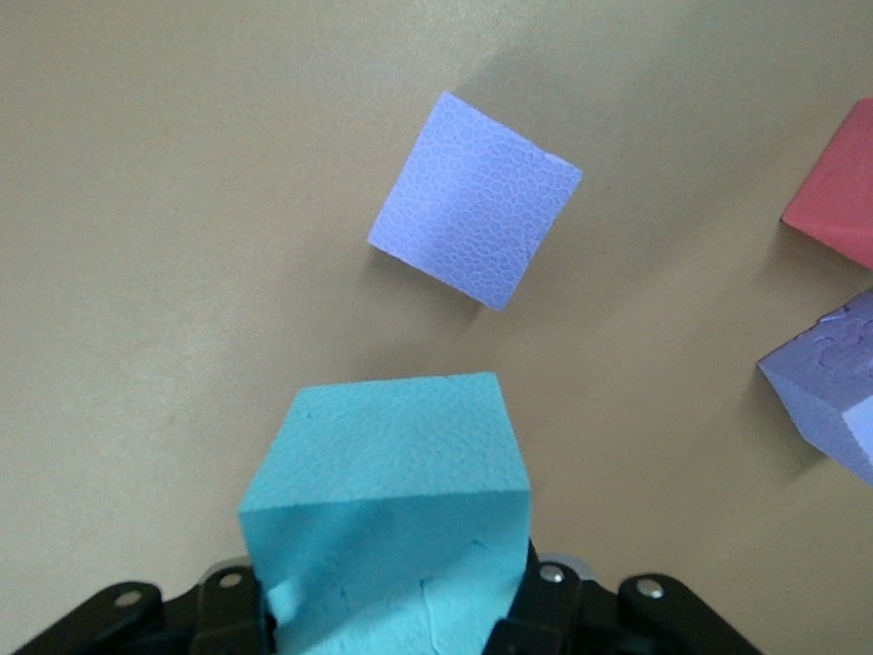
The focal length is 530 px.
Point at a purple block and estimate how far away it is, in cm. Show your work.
Location: (471, 208)
Opposite edges: (430, 275), (513, 133)
Span in the image = √((513 - 430)² + (275 - 133)²) = 164 px
True span ≈ 5.8 cm
Depth = focal length · true span / span in the image = 530 · 5.8 / 164 = 18.7 cm
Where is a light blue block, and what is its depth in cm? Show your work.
Location: (386, 505)
Opposite edges: (240, 514), (529, 514)
Span in the image = 529 - 240 = 289 px
True span ≈ 5.8 cm
Depth = focal length · true span / span in the image = 530 · 5.8 / 289 = 10.6 cm
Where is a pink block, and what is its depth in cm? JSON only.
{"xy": [832, 208], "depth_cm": 22.5}
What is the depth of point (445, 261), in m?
0.197
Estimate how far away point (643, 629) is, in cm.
10.0
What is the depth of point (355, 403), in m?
0.144
